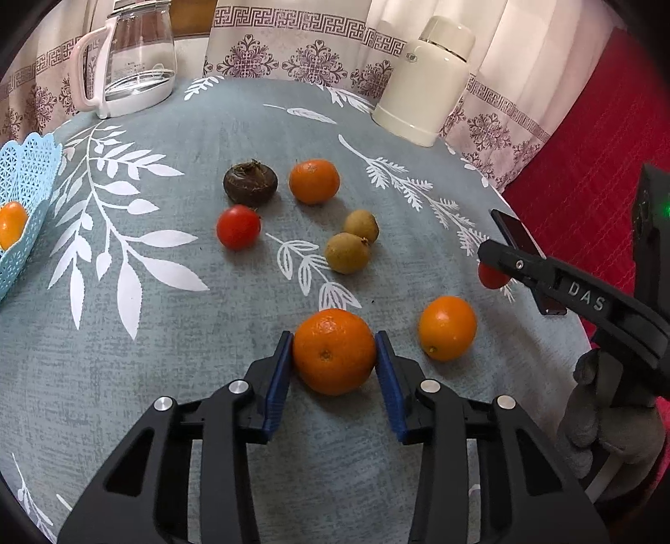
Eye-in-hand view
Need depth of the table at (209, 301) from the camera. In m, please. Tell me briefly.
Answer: In camera coordinates, the table at (209, 301) has a depth of 0.130 meters.
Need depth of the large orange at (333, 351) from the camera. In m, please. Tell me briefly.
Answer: In camera coordinates, the large orange at (333, 351) has a depth of 0.102 meters.
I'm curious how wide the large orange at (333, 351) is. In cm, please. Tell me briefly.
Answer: The span of the large orange at (333, 351) from edge to edge is 3.7 centimeters.
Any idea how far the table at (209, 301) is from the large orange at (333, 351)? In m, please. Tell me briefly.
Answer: The straight-line distance between the table at (209, 301) and the large orange at (333, 351) is 0.076 meters.
